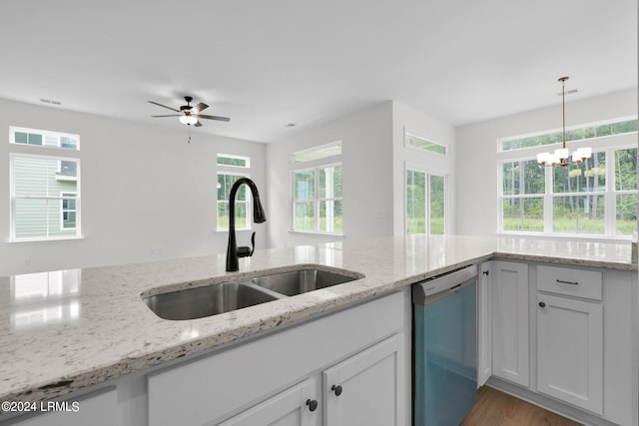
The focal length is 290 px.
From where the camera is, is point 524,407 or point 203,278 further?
point 524,407

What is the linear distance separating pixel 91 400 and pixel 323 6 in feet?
9.91

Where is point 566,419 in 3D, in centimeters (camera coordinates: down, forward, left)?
(119, 169, -143)

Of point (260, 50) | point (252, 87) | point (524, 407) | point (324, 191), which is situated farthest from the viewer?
point (324, 191)

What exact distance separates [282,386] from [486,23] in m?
3.49

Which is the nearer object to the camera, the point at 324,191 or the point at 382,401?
the point at 382,401

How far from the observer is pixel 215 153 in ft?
22.0

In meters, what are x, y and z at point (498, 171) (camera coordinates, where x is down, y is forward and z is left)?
(-0.80, 5.61, -3.44)

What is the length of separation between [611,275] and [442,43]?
270 cm

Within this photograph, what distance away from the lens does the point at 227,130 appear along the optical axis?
20.7ft

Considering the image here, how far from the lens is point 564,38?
9.93 ft

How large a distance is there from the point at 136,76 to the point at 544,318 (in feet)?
15.8

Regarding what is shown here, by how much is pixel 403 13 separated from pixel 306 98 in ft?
7.17

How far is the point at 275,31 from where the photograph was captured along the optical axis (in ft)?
9.61

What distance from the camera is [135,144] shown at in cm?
568

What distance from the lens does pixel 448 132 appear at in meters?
6.05

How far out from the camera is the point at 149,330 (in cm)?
65

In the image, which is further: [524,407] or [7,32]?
[7,32]

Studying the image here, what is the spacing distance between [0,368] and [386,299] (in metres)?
1.00

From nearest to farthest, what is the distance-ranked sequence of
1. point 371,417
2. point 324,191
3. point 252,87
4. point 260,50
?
point 371,417 < point 260,50 < point 252,87 < point 324,191

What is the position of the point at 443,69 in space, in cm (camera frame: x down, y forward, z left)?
(-182, 371, -158)

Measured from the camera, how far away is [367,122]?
512 cm

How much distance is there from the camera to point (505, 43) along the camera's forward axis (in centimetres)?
312
